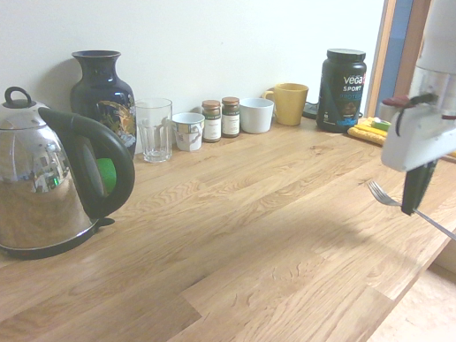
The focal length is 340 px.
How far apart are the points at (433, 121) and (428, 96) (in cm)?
3.3
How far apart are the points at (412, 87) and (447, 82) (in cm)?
5.1
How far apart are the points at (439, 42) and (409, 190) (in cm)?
21.8
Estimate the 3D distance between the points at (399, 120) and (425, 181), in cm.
15.1
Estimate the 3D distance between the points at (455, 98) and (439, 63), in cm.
4.9
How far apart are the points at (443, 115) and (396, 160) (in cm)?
9.3
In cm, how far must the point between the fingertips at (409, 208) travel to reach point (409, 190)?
3.8
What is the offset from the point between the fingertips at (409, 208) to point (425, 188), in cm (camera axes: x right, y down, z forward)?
1.6, -3.3, -1.9
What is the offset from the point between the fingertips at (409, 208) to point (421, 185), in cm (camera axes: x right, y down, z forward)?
0.4, -3.9, -3.3
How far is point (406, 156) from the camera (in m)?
0.43
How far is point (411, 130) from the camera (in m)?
0.42
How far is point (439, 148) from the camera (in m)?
0.49
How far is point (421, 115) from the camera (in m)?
0.42
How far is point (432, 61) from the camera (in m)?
0.44
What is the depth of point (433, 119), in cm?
44.2
